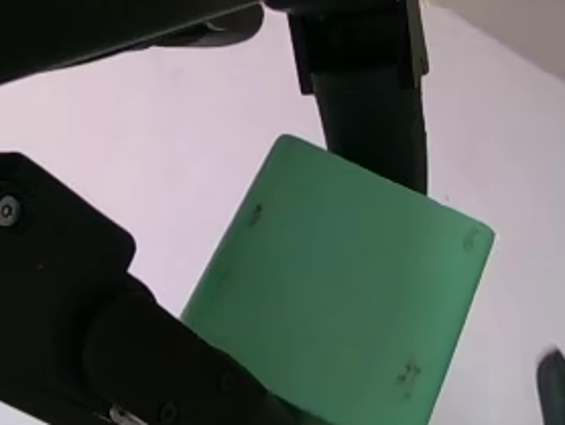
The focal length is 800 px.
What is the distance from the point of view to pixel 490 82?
24.22 inches

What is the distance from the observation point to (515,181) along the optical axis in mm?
559

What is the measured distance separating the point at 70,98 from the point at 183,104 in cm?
6.7

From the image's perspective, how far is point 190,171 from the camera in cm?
40.6

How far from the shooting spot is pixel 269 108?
46.6 centimetres

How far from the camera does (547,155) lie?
601mm

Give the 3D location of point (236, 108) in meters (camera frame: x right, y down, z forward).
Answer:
(-0.026, -0.059, 0.451)

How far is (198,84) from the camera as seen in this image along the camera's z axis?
44.1 cm

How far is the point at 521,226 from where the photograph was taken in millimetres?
535

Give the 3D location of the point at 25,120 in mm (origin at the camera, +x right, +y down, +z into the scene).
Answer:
(-120, -43, 363)

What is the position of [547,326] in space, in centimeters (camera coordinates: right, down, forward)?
(15.9, 6.8, 49.5)

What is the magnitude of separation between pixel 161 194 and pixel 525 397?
0.23 metres

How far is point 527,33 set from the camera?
0.67 meters

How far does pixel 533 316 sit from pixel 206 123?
229 mm

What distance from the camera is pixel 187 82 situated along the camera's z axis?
1.435 ft
